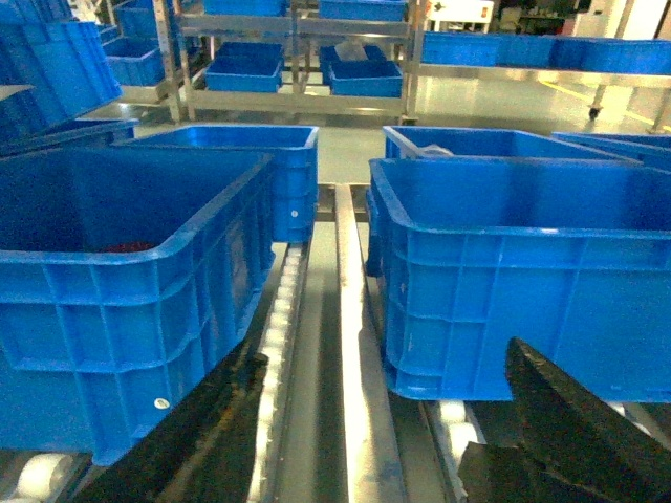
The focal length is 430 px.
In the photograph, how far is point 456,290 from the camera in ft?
1.076

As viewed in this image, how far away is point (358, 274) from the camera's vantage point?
62.3cm

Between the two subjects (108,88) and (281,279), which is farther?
(108,88)

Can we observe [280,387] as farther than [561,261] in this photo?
Yes

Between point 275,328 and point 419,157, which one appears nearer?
point 275,328

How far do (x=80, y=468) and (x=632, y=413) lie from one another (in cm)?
49.6

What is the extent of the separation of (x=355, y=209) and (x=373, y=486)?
2.686ft

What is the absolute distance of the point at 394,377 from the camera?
15.23 inches

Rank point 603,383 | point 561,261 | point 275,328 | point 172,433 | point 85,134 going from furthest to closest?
point 85,134
point 275,328
point 603,383
point 561,261
point 172,433

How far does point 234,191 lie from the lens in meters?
0.405

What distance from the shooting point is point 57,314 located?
254 mm

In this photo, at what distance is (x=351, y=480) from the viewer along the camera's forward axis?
31.2 centimetres

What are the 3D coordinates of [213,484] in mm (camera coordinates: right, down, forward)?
(-22, 37, 70)

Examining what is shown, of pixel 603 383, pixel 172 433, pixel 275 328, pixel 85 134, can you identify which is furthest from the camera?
pixel 85 134

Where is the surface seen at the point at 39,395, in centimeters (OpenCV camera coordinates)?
(-20.5, 9.1, 28.4)

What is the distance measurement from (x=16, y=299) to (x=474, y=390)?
0.338m

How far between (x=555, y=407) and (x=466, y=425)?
0.316 m

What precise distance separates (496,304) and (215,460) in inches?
11.77

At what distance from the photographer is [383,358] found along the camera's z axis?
1.469 feet

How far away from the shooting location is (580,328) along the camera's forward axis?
13.73 inches

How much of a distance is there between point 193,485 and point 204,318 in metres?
0.271

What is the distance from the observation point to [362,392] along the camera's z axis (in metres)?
0.399

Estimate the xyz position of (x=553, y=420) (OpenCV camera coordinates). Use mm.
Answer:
(40, 31, 81)
